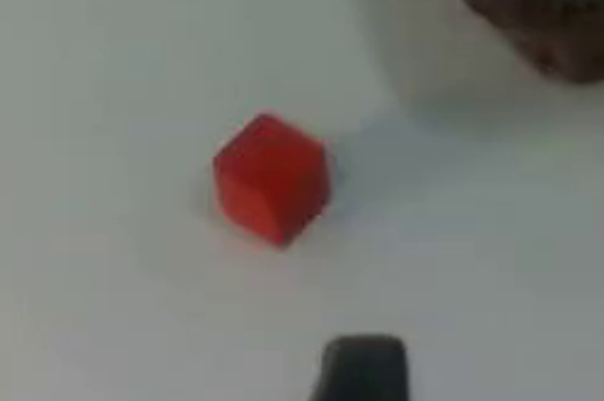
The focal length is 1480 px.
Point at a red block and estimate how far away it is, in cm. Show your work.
Position in the image: (269, 170)
Endpoints: (231, 219), (313, 137)
Span in pixels = sqrt((313 - 231)^2 + (219 - 137)^2) = 116 px
Real span ≈ 4.0 cm
Distance = focal length * real span / span in pixels = 1480 * 4.0 / 116 = 51.0 cm
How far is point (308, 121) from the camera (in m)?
0.54
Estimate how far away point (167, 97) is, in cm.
55.0
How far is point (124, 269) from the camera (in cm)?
49.7
